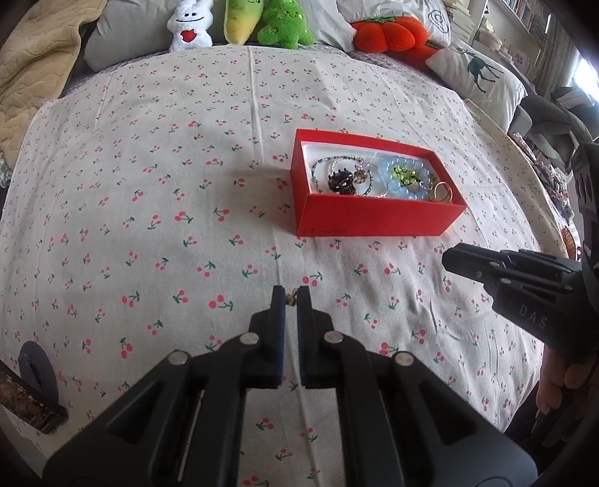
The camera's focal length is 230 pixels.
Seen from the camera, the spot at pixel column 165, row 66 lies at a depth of 296 mm.
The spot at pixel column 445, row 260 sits 148 mm from the camera.
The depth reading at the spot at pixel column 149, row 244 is 174 mm.
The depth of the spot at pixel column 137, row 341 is 135 mm.
